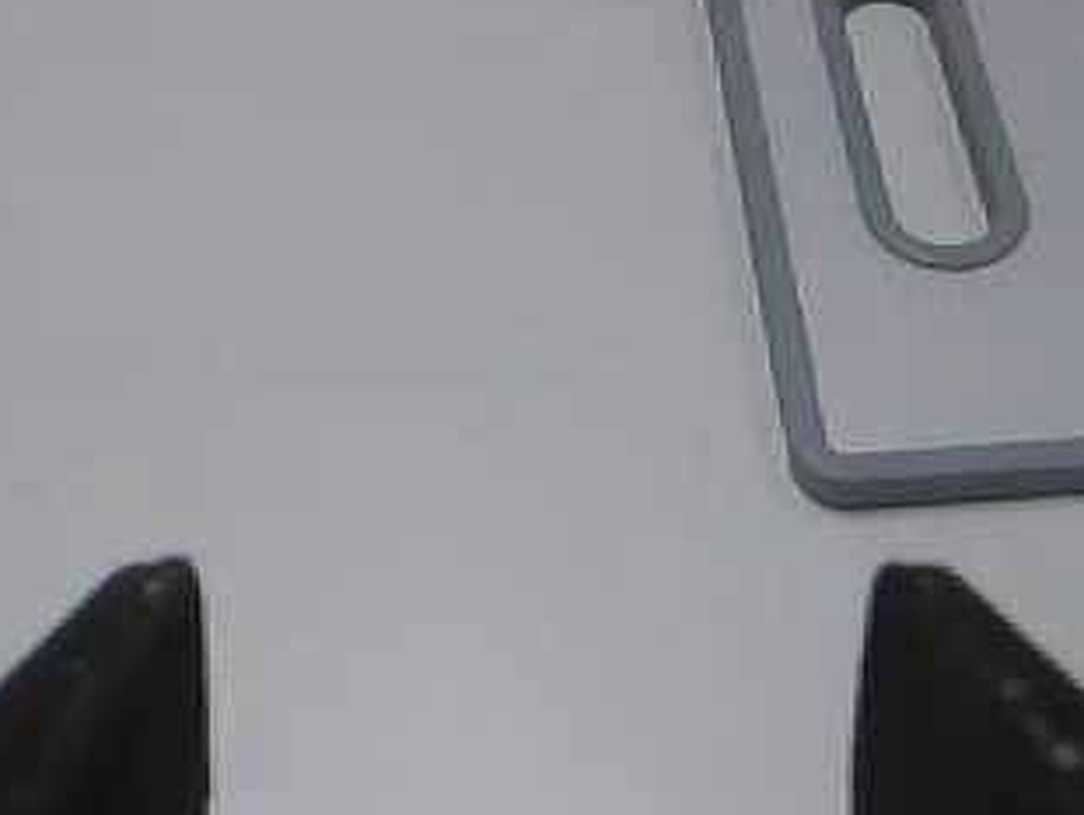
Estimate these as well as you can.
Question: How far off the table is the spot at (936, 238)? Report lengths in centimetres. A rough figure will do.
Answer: Roughly 0 cm.

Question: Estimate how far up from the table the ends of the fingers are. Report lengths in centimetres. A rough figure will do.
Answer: Roughly 22 cm.

